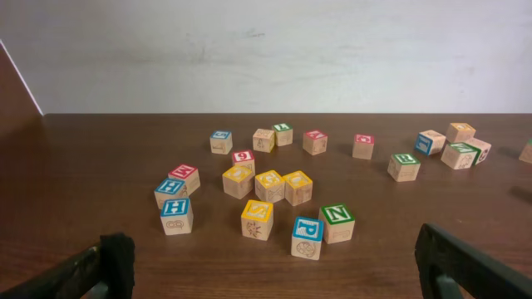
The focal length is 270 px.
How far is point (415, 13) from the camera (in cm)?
51.1
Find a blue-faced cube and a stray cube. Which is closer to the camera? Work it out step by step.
Blue-faced cube: at (176, 211), depth ≈ 30.6 cm
Stray cube: at (307, 235), depth ≈ 27.7 cm
Compare the depths: 27.7 < 30.6
Closer: stray cube
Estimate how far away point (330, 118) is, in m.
0.597
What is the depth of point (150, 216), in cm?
34.3
